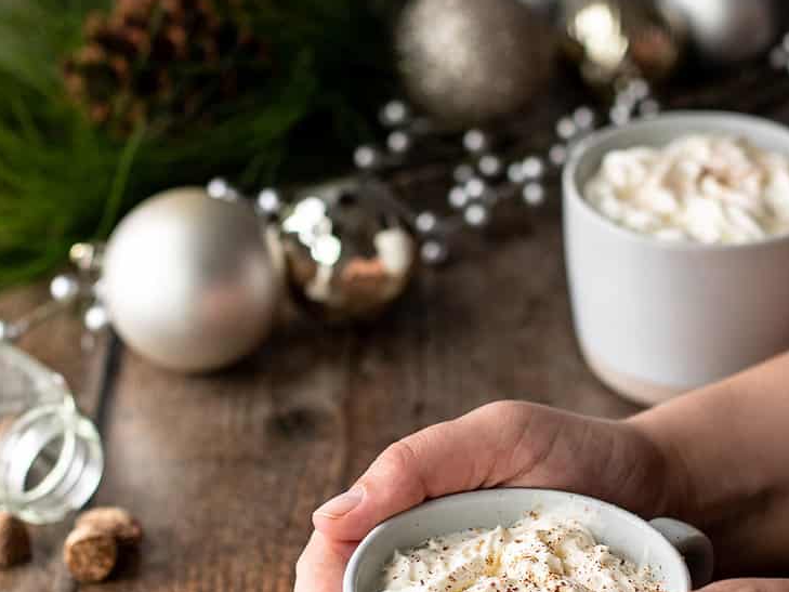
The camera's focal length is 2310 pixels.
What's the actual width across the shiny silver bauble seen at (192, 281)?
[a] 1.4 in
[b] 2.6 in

[b]

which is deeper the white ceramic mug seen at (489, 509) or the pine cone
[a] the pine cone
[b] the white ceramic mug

[a]

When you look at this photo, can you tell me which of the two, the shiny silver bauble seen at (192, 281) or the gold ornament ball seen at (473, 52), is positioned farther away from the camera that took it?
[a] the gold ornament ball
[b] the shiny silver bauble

[a]

